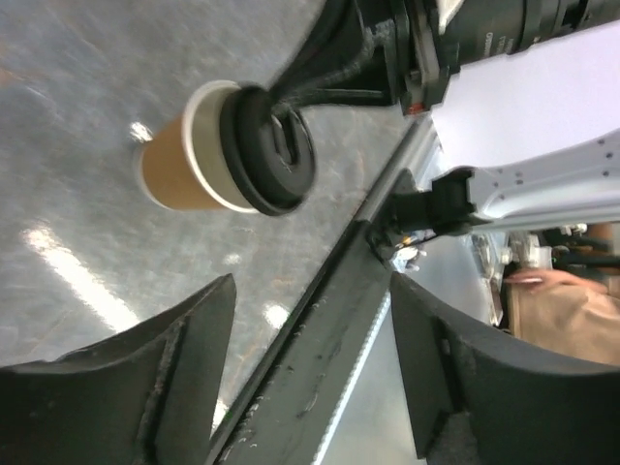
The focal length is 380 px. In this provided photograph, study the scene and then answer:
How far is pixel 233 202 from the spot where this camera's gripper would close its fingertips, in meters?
0.109

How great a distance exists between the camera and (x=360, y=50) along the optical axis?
0.166 metres

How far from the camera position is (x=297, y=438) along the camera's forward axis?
400mm

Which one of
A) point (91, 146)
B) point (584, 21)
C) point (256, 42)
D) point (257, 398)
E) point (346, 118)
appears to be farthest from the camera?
point (346, 118)

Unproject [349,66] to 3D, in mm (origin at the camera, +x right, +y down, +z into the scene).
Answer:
(16, -80, 180)

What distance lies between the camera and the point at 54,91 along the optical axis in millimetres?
253

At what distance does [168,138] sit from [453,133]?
2.331 ft

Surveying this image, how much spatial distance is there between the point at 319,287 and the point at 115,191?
258 millimetres

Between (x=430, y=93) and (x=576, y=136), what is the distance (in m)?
0.696

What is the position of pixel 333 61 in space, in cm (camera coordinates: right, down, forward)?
(0.9, -8.7, 19.1)

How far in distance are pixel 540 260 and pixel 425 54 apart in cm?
150.8

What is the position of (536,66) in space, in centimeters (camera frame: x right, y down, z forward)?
(39.5, -30.0, 67.2)

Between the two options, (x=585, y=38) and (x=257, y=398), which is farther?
(x=585, y=38)

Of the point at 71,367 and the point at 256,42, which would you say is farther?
the point at 256,42

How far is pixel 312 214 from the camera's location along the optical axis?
46.2 centimetres

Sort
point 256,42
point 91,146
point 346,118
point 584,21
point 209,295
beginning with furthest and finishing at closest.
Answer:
point 346,118
point 256,42
point 91,146
point 584,21
point 209,295

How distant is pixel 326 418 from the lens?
439 millimetres

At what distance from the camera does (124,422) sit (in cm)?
6.5

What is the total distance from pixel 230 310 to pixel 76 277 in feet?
0.565

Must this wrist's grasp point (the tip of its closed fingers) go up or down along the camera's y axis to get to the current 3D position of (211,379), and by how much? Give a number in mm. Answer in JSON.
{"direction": "down", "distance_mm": 26}

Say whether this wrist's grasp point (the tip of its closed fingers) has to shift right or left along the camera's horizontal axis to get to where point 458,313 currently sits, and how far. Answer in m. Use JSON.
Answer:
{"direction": "right", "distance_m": 0.040}

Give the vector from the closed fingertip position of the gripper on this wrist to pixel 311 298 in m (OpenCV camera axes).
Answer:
(-0.003, 0.058, 0.301)

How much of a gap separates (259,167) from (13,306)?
0.170 m

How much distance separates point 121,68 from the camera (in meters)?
0.291

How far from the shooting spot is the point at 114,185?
27.9 centimetres

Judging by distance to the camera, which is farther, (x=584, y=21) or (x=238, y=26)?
(x=238, y=26)

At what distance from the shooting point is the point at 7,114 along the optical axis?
232 millimetres
